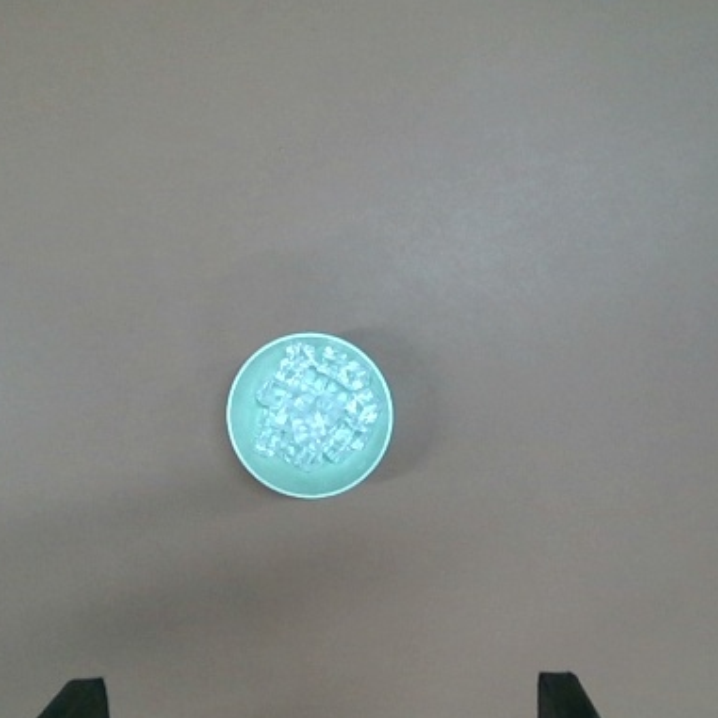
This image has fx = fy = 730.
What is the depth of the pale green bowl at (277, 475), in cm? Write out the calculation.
Actual size ≈ 13.8 cm
Edges: (310, 332), (310, 498)
Apparent size = 498 − 332 = 166 px
Distance from the camera = focal length × actual size ÷ apparent size = 730 × 13.8 ÷ 166 = 60.7 cm
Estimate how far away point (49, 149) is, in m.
0.622
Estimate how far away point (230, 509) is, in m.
0.654
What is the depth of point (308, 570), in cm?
65.9
